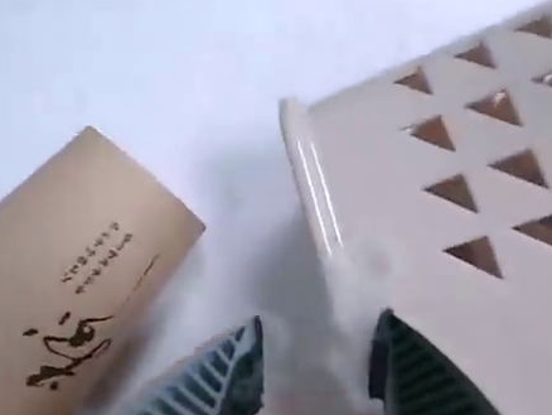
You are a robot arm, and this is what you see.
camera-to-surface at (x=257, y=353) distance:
121 millimeters.
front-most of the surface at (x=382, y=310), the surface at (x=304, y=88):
The surface at (x=382, y=310).
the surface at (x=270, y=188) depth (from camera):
207 millimeters.
